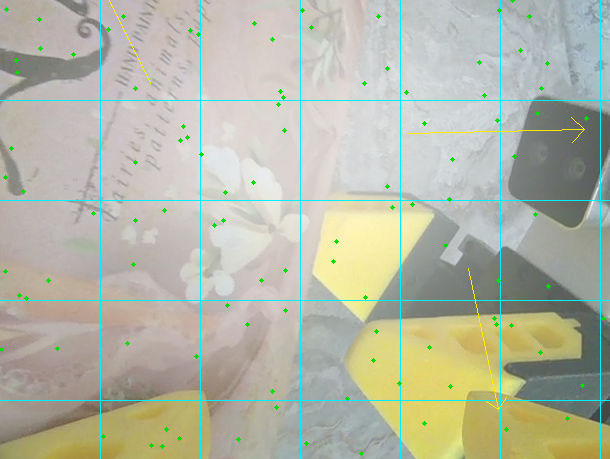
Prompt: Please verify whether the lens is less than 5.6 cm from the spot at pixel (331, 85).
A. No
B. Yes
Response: A. No

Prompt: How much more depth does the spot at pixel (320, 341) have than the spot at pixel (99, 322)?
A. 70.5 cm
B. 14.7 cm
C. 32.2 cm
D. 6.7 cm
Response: B. 14.7 cm

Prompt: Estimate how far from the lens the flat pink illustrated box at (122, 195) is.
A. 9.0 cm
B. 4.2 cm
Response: A. 9.0 cm

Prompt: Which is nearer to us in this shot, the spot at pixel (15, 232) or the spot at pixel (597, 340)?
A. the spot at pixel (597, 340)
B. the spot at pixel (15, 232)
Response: B. the spot at pixel (15, 232)

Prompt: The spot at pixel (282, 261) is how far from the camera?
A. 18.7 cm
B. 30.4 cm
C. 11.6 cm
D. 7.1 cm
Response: C. 11.6 cm

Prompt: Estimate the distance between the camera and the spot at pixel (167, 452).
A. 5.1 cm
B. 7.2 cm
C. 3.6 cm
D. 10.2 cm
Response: B. 7.2 cm

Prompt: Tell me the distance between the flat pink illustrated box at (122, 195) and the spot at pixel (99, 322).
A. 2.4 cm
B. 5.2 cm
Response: A. 2.4 cm

